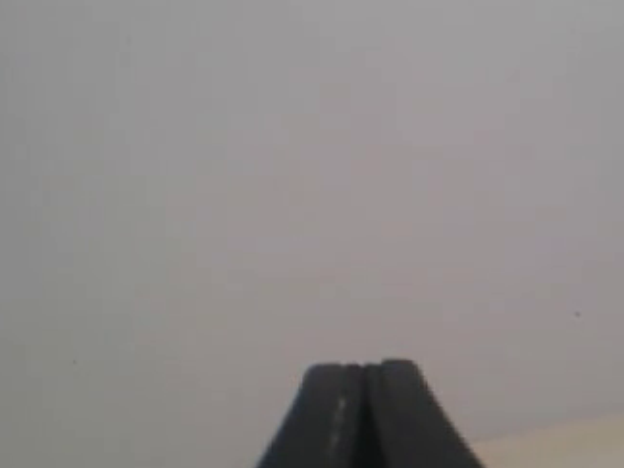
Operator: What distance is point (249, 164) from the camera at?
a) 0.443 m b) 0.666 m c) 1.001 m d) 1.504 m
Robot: b
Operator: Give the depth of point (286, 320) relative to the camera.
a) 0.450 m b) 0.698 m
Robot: b
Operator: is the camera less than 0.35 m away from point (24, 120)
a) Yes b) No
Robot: b
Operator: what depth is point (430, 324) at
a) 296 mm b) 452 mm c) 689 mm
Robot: c
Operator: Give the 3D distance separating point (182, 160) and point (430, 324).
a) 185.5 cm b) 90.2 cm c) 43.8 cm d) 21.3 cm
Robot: d
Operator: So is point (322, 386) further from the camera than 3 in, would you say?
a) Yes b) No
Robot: a
